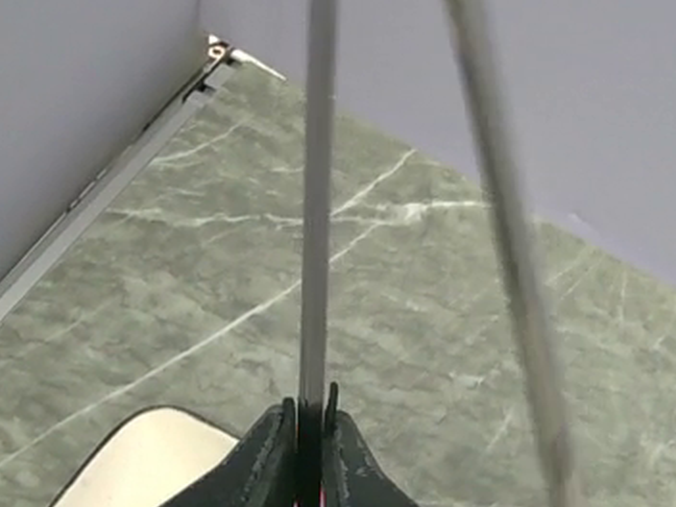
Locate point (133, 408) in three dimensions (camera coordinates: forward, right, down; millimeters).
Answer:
(332, -92, 69)

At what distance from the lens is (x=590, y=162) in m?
0.415

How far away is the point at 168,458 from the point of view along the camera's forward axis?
0.973 ft

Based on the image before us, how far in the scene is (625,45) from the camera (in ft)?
1.195

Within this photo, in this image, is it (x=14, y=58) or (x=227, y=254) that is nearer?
(x=14, y=58)

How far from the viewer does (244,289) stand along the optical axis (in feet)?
1.239

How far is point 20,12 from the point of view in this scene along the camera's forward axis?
12.48 inches

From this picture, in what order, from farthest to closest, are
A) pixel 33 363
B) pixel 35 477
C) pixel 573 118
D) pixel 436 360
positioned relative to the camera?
pixel 573 118 > pixel 436 360 > pixel 33 363 > pixel 35 477

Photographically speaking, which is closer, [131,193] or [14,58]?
[14,58]

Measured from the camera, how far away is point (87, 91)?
39.0 cm

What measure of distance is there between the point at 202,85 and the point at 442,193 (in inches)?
6.08

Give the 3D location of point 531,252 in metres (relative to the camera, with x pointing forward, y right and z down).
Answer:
(0.428, 0.109, 0.000)

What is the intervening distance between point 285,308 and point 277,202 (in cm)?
6.6

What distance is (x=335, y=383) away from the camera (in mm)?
351

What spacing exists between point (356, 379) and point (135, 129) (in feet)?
0.627

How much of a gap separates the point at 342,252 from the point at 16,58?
178 mm

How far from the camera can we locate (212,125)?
0.434 metres

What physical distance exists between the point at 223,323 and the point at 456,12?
0.195 meters

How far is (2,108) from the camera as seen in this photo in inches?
13.08

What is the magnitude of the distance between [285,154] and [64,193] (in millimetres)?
121

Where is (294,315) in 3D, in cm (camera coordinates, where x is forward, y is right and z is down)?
(37.4, -2.1, 3.2)

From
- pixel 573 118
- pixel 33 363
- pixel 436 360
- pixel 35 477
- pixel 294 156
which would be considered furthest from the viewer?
pixel 294 156

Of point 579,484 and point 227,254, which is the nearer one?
point 579,484
